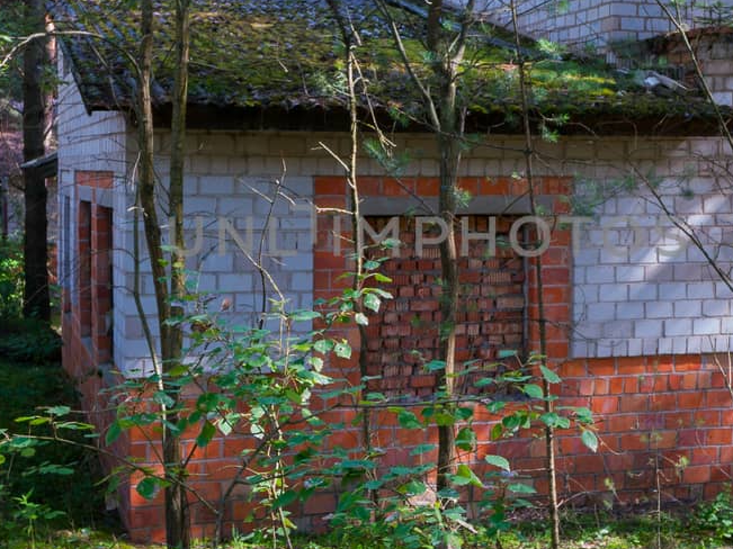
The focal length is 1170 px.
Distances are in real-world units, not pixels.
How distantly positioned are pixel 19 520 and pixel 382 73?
412 centimetres

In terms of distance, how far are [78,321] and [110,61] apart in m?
4.87

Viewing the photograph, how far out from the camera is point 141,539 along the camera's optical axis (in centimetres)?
829

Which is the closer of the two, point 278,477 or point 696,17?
point 278,477

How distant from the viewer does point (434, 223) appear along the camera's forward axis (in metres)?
8.88

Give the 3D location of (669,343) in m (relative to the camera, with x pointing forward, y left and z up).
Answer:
(9.46, -2.47, -0.56)

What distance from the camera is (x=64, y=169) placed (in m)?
13.6

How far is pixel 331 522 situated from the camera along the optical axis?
13.6 ft

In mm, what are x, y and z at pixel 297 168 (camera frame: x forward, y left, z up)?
(8324, 480, 757)

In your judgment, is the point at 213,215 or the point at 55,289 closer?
the point at 213,215

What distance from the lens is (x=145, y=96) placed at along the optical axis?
19.4 feet

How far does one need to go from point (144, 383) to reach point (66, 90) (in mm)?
8283

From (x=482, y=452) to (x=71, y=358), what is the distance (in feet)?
19.5

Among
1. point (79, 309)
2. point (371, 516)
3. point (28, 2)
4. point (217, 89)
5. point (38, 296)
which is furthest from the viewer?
point (38, 296)

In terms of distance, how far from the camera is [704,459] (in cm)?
966

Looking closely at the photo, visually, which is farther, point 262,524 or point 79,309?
point 79,309

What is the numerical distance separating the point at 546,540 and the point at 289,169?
3268mm

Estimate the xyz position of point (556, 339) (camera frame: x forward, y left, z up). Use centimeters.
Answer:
(916, -150, -50)

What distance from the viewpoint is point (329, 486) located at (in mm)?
3865

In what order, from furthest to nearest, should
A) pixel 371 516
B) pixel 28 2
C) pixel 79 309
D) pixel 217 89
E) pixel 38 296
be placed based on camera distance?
pixel 38 296 > pixel 28 2 > pixel 79 309 > pixel 217 89 > pixel 371 516

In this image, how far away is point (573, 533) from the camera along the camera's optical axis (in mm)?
8764

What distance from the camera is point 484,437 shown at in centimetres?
892

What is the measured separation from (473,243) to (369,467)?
5358mm
